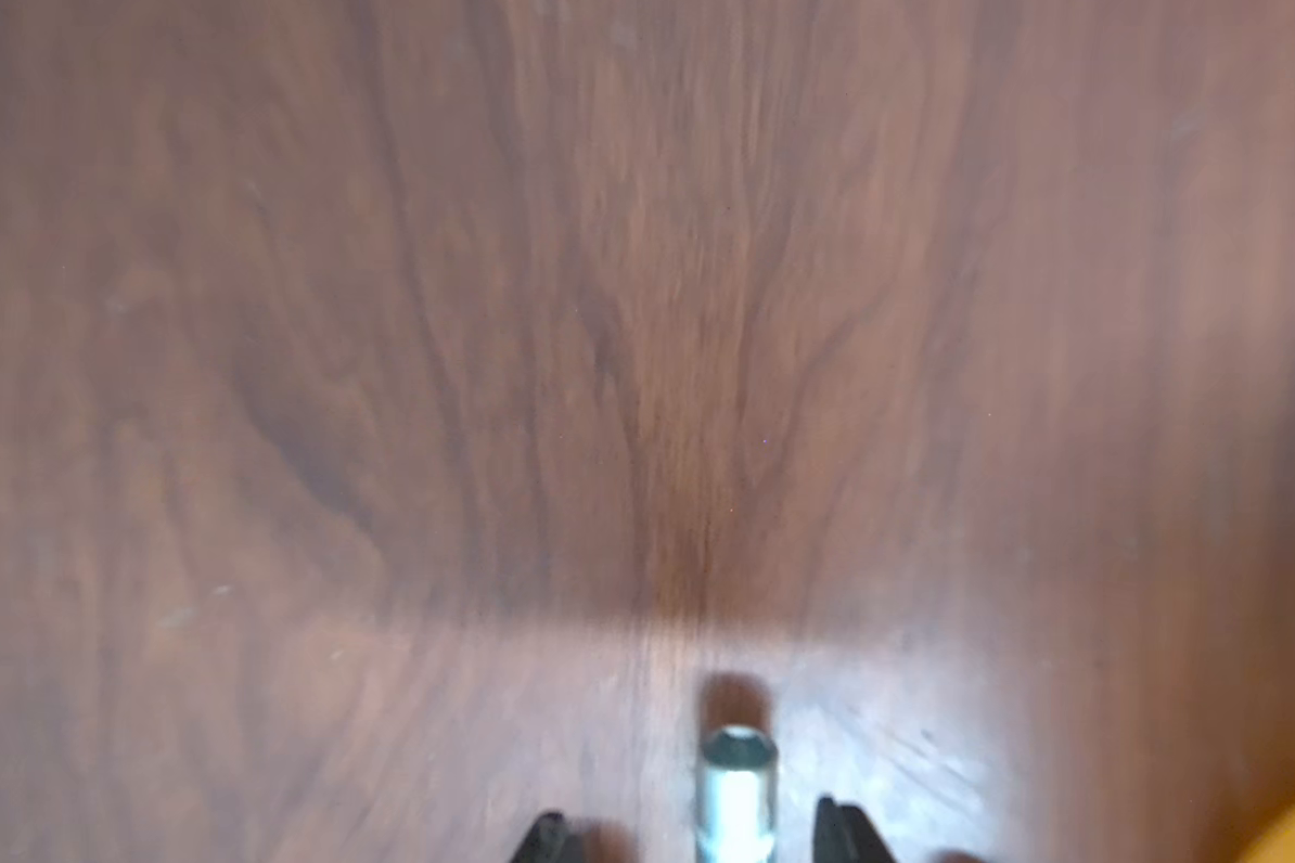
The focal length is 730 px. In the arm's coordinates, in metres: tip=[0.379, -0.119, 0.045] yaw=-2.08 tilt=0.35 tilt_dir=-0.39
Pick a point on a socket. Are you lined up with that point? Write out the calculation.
Socket: at (735, 825)
Spot straight below the gripper: (719, 687)
Offset right in the image ≈ 0.003 m
Offset up in the image ≈ -0.021 m
Image right, in the arm's axes = (cos(yaw), sin(yaw)) = (cos(-2.08), sin(-2.08)) = (-0.487, -0.873)
Image up, in the arm's axes = (-sin(yaw), cos(yaw)) = (0.873, -0.487)
Move = offset right × image right + offset up × image up = 0.003 × (-0.487, -0.873) + (-0.021) × (0.873, -0.487) = (-0.020, 0.008) m
Target = tip + move = (0.379, -0.119) + (-0.020, 0.008) = (0.359, -0.111) m
Distance to move = √((-0.020)² + 0.008²) = 0.022 m
Lined up (within 0.02 m)? 0.022 ≥ 0.02, so no
